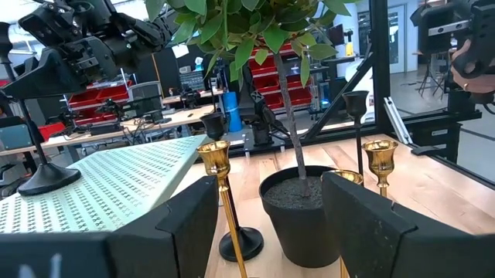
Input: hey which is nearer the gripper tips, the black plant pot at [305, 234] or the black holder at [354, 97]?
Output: black plant pot
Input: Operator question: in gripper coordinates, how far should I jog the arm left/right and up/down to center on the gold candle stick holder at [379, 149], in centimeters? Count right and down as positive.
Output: (+11.7, +3.6)
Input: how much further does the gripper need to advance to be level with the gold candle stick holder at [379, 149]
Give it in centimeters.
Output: 13.1
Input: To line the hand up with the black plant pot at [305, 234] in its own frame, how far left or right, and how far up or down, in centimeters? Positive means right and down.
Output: (+5.4, +14.6)
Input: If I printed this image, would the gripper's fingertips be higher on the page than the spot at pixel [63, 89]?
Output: no
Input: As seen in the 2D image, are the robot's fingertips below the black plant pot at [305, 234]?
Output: no
